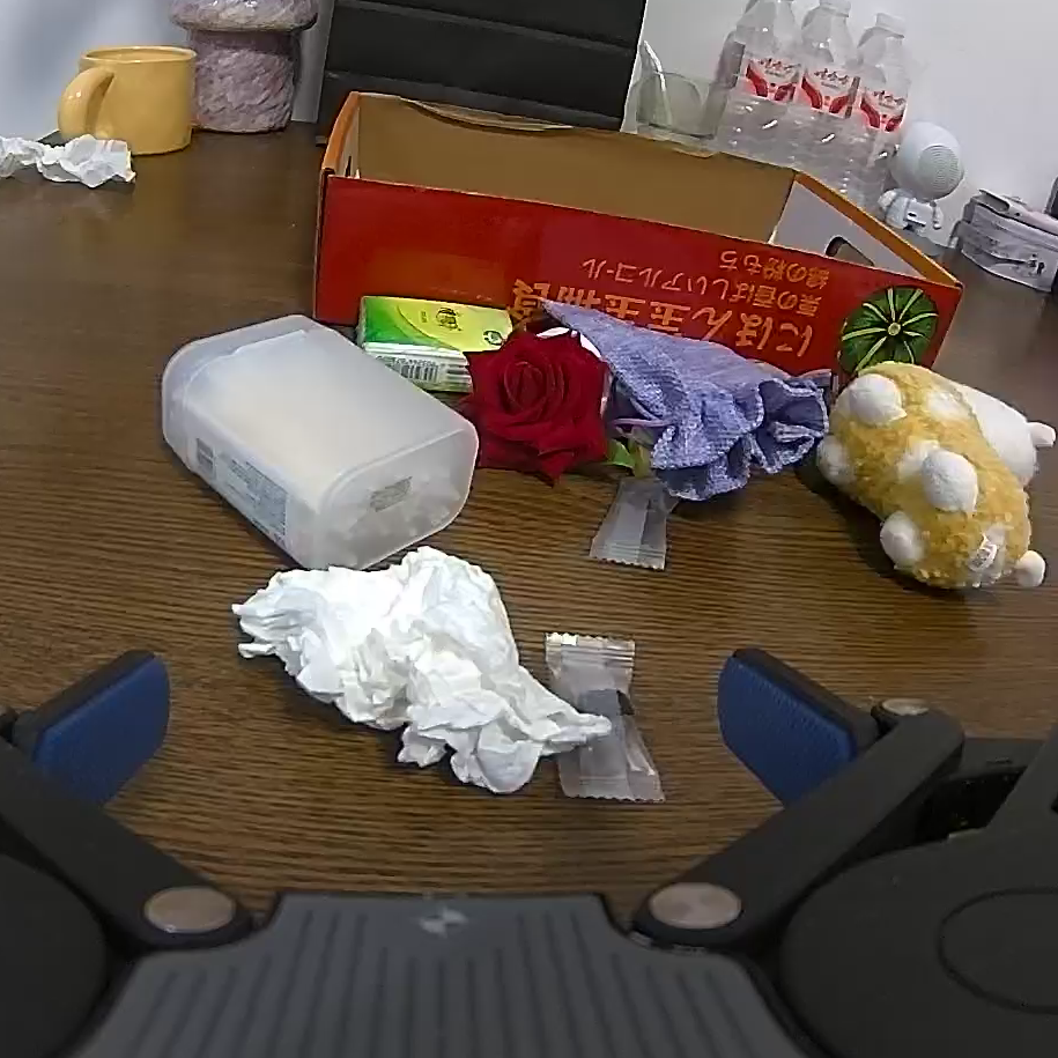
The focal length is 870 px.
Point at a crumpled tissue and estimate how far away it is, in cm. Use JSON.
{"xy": [422, 660], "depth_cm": 19.8}
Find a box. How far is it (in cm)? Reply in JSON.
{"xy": [564, 213], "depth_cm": 36.8}
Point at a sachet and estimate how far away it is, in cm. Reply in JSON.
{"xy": [611, 704], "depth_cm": 21.1}
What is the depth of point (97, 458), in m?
0.28
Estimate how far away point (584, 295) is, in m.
0.39
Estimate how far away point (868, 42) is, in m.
0.73
